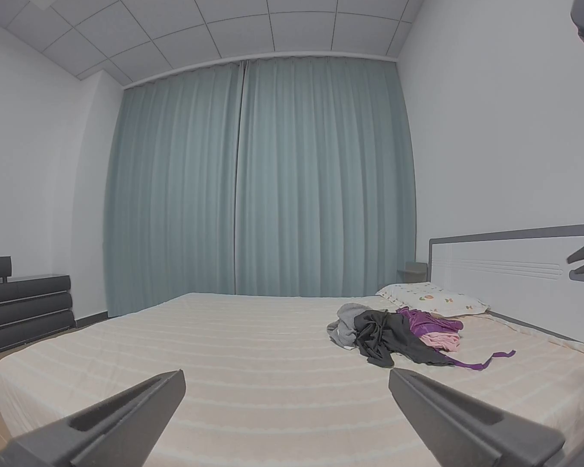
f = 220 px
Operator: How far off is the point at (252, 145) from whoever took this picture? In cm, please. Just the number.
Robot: 207.6
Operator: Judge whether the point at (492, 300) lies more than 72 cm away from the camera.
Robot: Yes
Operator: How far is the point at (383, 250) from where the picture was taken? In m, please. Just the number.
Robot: 1.963
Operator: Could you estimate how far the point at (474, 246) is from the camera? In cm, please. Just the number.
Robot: 111.7
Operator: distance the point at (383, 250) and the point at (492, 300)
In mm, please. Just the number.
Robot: 1098
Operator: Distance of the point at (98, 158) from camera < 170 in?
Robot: Yes
